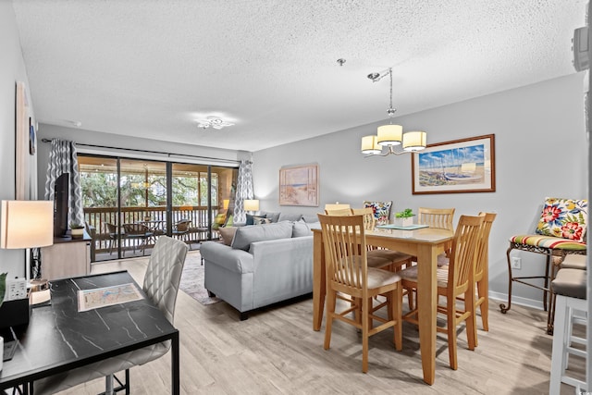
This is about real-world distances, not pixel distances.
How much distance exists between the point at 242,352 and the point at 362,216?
1389mm

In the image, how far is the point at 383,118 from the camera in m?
4.54

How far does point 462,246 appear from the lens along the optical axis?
6.52ft

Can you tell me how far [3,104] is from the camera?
1615 millimetres

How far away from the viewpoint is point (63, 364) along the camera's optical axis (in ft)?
2.80

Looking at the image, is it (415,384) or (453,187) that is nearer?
(415,384)

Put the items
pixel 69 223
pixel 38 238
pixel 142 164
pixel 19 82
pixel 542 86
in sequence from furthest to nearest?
pixel 142 164 > pixel 69 223 > pixel 542 86 > pixel 19 82 > pixel 38 238

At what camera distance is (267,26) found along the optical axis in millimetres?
2127

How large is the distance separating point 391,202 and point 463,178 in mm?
1052

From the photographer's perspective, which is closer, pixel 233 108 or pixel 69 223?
pixel 233 108

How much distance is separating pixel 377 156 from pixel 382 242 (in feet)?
8.91

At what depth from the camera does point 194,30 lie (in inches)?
85.4

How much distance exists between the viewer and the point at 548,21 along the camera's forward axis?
2.07 meters

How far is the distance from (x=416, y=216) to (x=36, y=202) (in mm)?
4047

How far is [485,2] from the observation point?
187cm

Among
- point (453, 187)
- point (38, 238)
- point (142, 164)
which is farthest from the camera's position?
point (142, 164)

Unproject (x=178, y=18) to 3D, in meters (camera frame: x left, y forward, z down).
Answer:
(0.83, 2.03, -1.27)

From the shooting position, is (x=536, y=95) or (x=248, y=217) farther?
(x=248, y=217)

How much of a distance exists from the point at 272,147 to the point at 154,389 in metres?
5.70

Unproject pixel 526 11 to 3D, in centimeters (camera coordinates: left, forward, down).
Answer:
(-158, 196, -127)

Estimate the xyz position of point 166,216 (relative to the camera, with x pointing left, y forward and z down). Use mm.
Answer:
(2835, 6254, 424)

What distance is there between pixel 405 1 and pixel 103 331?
2406mm

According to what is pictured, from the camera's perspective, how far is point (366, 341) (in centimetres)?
194
